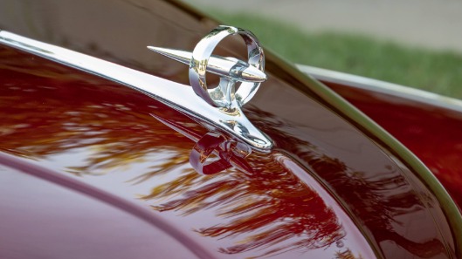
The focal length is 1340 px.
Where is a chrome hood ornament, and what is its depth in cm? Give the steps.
Location: (223, 68)
Endpoints: (149, 46), (261, 82)
Size in pixels = √((261 - 149)² + (82 - 46)²) = 118 px
Actual size ≈ 13.5 cm
Depth = focal length × actual size / size in pixels = 1340 × 13.5 / 118 = 153.3 cm
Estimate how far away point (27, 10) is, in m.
1.821
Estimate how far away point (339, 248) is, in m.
1.464
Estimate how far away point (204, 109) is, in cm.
154.2
